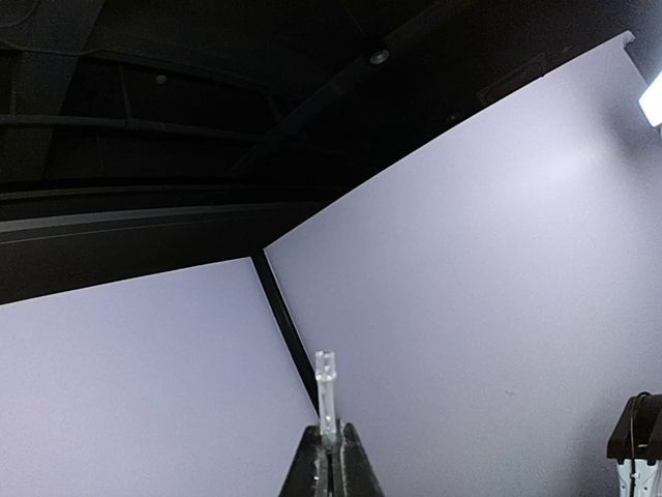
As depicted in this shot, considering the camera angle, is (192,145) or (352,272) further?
(192,145)

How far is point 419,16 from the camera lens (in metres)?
2.04

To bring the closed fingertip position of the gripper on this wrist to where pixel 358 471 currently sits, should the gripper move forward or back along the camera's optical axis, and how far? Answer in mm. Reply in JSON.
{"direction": "back", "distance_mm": 26}

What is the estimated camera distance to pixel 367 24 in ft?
6.93

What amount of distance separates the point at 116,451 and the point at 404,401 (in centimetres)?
64.8

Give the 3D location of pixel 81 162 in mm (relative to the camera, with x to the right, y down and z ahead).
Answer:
(-1896, -692, 2295)

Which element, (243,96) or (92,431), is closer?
(92,431)

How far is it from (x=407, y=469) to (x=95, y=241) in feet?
9.48

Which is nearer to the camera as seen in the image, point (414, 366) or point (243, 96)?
point (414, 366)

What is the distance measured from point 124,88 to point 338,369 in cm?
230.3

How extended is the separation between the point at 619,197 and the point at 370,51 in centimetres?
201.9

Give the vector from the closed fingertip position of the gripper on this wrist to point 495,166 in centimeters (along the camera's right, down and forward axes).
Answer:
(32.6, -21.2, 51.0)

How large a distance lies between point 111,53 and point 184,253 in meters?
2.27

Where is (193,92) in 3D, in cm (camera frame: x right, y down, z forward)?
(-109.6, -134.5, 270.4)

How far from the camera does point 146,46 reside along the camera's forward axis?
170.5 centimetres

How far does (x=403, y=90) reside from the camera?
296.5 centimetres

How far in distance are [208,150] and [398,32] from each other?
2087 millimetres

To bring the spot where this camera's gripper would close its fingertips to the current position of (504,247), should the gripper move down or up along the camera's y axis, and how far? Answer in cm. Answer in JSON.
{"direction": "up", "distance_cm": 5.8}

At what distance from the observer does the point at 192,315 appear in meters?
0.78

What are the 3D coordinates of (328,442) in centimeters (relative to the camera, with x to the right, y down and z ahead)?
(0.2, 5.0, 8.4)

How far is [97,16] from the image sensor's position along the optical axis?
48.32 inches

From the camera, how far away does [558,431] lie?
566 mm

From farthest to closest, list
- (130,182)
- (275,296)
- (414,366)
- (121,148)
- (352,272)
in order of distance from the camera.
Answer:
1. (121,148)
2. (130,182)
3. (275,296)
4. (352,272)
5. (414,366)

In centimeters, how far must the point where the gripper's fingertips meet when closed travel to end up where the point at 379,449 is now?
91.8

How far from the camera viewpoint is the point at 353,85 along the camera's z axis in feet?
7.99

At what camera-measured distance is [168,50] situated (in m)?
1.82

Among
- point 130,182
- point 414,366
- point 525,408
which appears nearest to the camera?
point 525,408
